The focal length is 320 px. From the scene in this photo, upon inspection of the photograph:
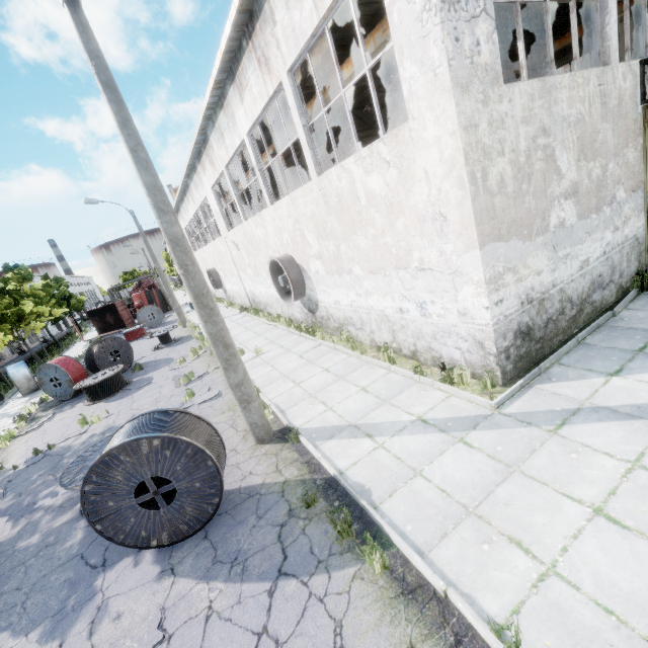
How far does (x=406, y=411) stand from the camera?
688cm

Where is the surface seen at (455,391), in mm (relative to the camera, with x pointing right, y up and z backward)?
(2760, -1417, -6820)

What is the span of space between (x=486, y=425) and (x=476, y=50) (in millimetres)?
6243

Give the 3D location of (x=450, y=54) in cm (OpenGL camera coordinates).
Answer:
(192, 411, -494)

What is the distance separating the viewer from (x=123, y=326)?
36.6 metres

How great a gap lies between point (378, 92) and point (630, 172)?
15469 mm

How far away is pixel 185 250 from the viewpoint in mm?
6219

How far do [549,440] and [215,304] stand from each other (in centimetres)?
638

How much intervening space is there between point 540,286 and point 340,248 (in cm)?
518

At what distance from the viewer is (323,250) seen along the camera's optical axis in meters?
10.6

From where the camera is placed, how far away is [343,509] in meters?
4.61

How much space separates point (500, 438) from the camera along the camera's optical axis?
542cm

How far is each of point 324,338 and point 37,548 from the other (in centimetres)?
922

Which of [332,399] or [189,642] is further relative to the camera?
[332,399]

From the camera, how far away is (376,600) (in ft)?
12.4

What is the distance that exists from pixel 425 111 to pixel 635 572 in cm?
673

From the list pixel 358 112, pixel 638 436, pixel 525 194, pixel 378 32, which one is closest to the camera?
pixel 638 436

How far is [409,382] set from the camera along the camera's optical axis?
311 inches

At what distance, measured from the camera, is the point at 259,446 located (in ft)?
24.2

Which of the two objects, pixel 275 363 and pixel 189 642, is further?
pixel 275 363

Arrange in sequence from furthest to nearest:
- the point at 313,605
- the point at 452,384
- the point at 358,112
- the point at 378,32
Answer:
the point at 358,112 → the point at 378,32 → the point at 452,384 → the point at 313,605

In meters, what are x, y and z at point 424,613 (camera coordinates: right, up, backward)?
(1.10, -3.14, -3.52)
